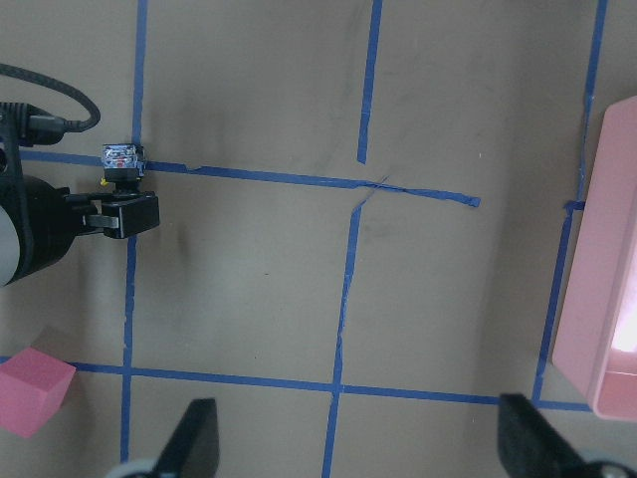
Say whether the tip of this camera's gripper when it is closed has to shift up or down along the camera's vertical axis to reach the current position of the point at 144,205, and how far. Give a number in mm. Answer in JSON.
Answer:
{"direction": "up", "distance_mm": 88}

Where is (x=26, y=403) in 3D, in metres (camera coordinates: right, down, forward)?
(-0.303, 0.168, 0.474)

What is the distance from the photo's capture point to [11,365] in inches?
18.99

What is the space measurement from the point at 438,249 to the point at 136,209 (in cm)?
31.4

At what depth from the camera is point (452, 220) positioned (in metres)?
0.51

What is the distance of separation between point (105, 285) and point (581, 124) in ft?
1.81

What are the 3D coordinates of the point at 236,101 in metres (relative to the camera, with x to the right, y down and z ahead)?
(-0.088, -0.148, 0.489)

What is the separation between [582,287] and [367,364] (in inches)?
9.72

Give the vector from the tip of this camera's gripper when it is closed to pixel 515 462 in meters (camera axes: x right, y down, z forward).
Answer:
(0.044, 0.006, -0.028)

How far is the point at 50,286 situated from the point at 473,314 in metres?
0.48

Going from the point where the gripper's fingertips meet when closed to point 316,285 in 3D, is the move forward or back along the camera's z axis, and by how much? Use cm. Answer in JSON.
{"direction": "forward", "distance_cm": 35.8}

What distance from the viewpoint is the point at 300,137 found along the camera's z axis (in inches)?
19.50

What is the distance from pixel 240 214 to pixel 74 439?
33.6 cm

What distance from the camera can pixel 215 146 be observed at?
49.6cm

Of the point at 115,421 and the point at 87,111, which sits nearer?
the point at 87,111

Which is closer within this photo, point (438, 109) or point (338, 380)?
point (438, 109)

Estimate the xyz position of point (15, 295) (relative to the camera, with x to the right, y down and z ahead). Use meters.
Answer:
(-0.342, 0.061, 0.517)

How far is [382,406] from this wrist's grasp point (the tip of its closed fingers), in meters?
0.41

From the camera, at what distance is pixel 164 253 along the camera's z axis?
51.2 cm

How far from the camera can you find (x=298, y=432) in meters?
0.54

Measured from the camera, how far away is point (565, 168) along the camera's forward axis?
503 mm

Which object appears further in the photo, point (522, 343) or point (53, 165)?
point (522, 343)

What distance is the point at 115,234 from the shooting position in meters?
0.38

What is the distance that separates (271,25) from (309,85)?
71mm

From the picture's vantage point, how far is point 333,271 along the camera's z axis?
20.34 inches
